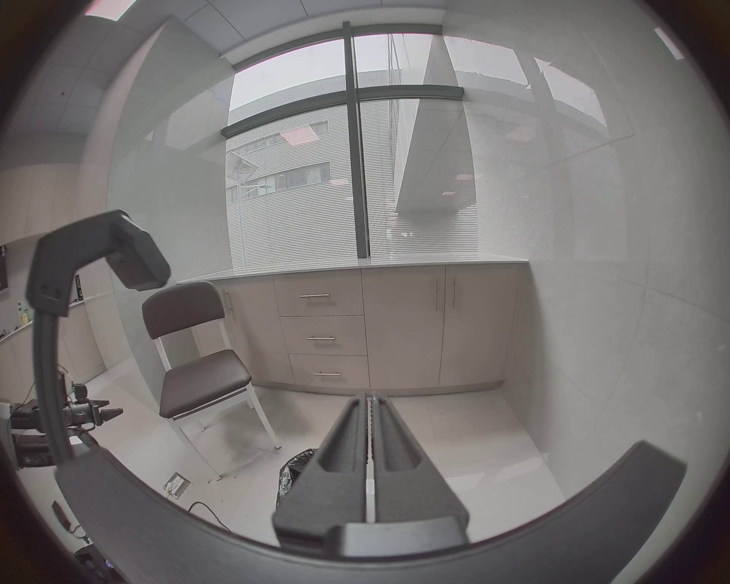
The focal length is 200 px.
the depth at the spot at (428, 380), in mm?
987 mm.
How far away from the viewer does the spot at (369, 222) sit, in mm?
1299 mm.
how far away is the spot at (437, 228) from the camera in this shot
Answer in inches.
50.0 in.
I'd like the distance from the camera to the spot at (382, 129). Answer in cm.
114.3 cm.
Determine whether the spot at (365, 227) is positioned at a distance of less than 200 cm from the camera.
Yes.
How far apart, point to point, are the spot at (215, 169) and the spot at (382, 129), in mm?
1398 mm.
